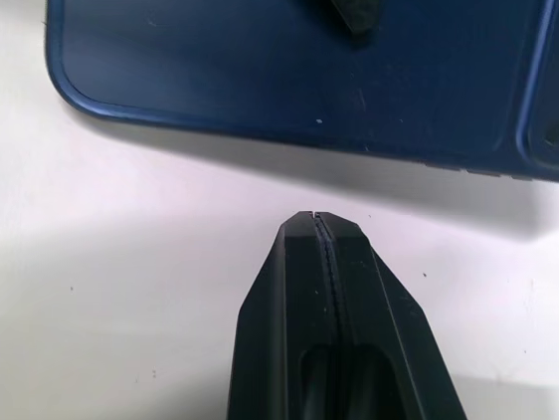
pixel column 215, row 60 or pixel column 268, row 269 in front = Pixel column 268, row 269
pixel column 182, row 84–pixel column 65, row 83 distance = 2.7 cm
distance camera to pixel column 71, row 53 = 8.8 cm
